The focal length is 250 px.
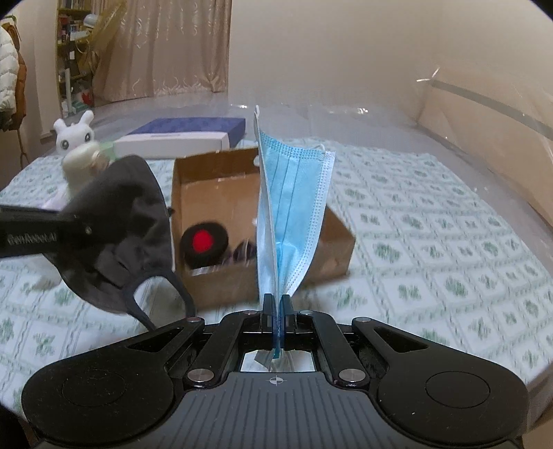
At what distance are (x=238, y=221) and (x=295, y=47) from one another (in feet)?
4.013

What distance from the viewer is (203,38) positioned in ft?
5.080

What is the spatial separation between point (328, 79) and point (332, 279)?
132.3cm

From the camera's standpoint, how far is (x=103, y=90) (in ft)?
5.427

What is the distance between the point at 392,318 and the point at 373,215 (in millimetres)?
229

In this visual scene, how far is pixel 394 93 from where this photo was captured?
50.00 inches

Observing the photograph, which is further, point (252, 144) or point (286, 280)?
point (252, 144)

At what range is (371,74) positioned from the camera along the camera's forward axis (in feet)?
3.951

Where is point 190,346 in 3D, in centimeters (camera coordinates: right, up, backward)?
(-2.7, -3.5, -7.5)

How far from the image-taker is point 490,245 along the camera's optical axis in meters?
0.422

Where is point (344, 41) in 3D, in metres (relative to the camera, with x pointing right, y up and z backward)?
(0.377, 1.090, -1.082)

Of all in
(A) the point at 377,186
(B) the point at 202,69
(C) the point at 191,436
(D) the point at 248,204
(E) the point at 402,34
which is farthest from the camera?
(B) the point at 202,69

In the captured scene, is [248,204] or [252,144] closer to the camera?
[248,204]

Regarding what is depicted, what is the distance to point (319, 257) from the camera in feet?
0.959

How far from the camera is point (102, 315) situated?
10.17 inches

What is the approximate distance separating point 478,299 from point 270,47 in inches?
55.62

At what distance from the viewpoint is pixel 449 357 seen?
56 millimetres

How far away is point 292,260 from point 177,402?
108 mm

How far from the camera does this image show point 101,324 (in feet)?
0.816

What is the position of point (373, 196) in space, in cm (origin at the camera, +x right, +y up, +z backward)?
(20.7, 8.9, -51.6)

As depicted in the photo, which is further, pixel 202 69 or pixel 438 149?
pixel 202 69

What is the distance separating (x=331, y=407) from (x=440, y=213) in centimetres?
58.8

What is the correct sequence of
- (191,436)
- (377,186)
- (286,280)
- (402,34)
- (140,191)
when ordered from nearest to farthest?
(191,436)
(286,280)
(140,191)
(377,186)
(402,34)
